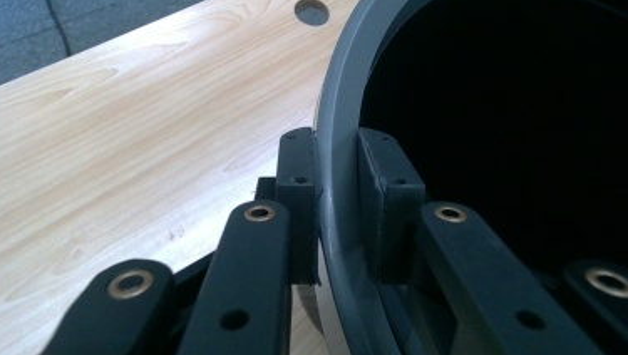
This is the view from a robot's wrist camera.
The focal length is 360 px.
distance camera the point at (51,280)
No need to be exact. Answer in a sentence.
The range from the camera to the point at (51,280) is 13 inches.

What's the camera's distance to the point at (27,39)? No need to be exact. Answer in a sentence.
The distance from the camera to the point at (27,39) is 42 inches.

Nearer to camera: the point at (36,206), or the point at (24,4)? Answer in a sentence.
Of the point at (36,206) and the point at (24,4), the one in front from the camera's view is the point at (36,206).

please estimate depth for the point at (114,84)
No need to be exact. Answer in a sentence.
The distance between the camera and the point at (114,84) comes out to 16 inches.

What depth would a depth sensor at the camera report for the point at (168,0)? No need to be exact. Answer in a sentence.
The z-distance from the camera to the point at (168,0) is 48 inches.

